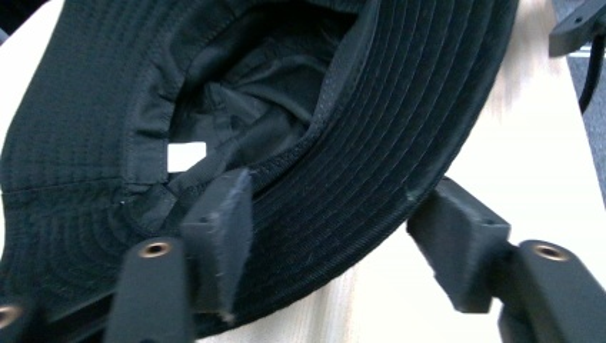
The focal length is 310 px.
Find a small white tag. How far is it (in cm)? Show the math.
Pixel: (186, 155)
Opposite edges: (167, 157), (203, 157)
Size in pixels = 203 - 167 = 36 px
Real size: about 2.9 cm
Depth = focal length * real size / size in pixels = 310 * 2.9 / 36 = 25.0 cm
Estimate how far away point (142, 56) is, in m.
0.227
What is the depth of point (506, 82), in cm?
23.7
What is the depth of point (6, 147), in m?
0.195
